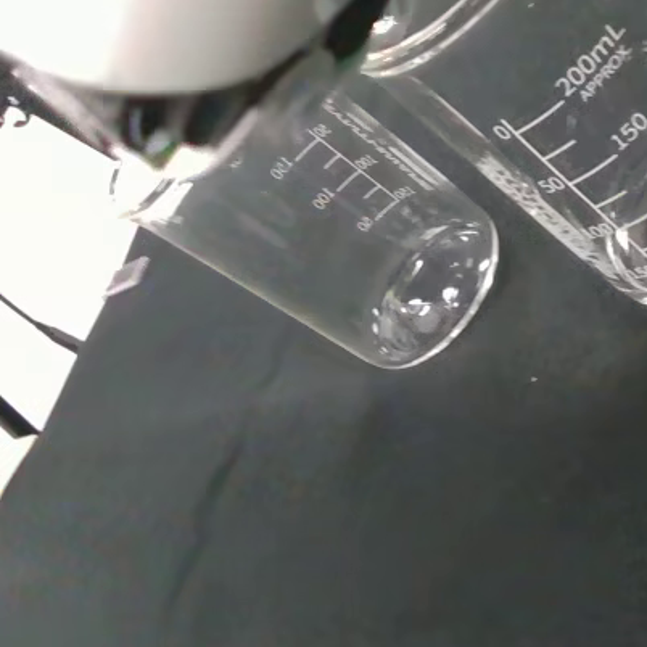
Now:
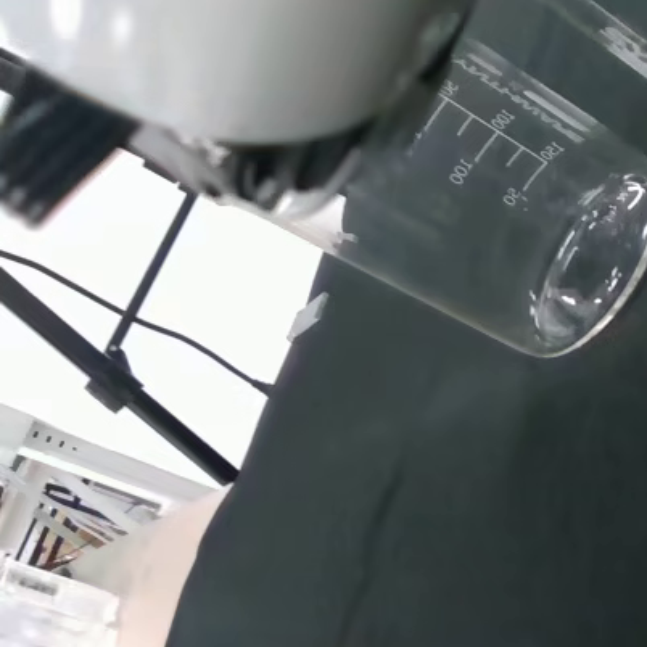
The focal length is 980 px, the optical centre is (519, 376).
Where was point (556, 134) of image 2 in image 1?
[410, 181]
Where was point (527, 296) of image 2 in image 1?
[370, 313]
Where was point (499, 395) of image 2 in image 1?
[341, 392]
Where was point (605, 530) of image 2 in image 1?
[436, 519]
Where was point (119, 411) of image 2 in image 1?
out of view
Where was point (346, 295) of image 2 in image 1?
[171, 263]
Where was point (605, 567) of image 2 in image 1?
[435, 548]
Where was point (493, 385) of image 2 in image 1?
[334, 382]
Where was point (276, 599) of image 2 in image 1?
[98, 553]
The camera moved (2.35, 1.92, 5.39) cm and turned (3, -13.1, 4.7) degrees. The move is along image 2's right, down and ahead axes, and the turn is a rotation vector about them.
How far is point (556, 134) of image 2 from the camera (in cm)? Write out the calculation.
In image 1: (410, 181)
Lens distortion: small
With the camera's turn undone = (410, 181) rotated by (-3, 13.1, -4.7) degrees = (621, 234)
Shift in y = 234 − 134 = 100 px
Pixels from centre = 234 − 376 = -142 px
Depth = (focal length × move down − pixels from centre × move ahead) / shift = (980 × 1.92 − (-142) × 5.39) / 100 = (1881.6 − (-765.38)) / 100 = 2646.98 / 100 = 26.5 cm
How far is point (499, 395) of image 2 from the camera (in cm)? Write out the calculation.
In image 1: (341, 392)
Lens distortion: small
With the camera's turn undone = (341, 392) rotated by (-3, 13.1, -4.7) degrees = (571, 448)
Shift in x = 571 − 499 = 72 px
Pixels from centre = 571 − 519 = 52 px
Depth = (focal length × move right − pixels from centre × move ahead) / shift = (980 × 2.35 − 52 × 5.39) / 72 = (2303 − 280.28) / 72 = 2022.72 / 72 = 28.1 cm
